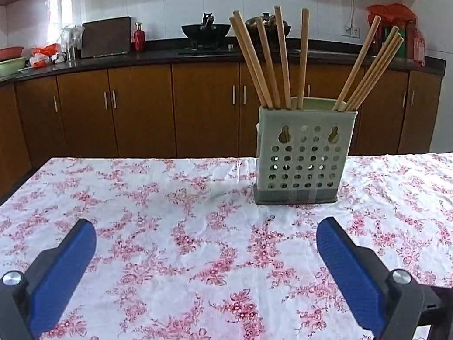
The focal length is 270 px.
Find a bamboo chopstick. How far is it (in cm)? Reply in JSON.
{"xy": [273, 82], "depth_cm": 29.9}
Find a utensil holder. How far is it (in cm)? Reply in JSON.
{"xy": [302, 147], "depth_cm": 33.6}
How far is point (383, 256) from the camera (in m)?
0.250
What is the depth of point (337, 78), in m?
1.409
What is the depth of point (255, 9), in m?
1.780
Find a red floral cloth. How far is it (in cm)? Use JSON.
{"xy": [207, 307], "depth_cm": 21.8}
